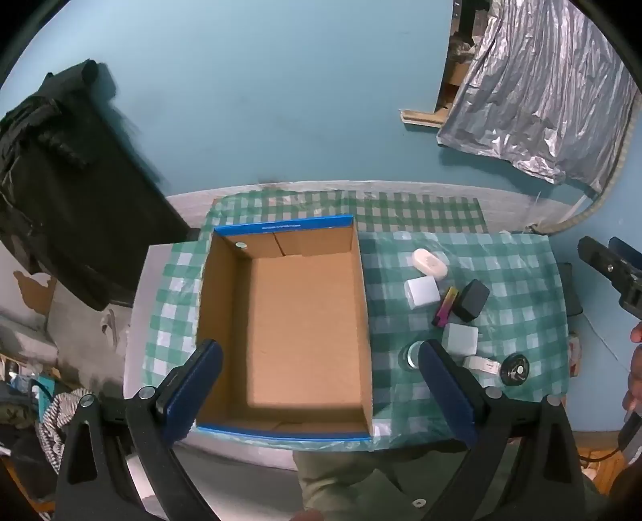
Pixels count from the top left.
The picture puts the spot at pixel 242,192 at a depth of 0.97 m.
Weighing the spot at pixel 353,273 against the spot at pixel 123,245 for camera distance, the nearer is the spot at pixel 353,273.
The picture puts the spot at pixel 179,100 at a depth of 0.54 m.
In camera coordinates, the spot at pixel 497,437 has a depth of 0.04 m.
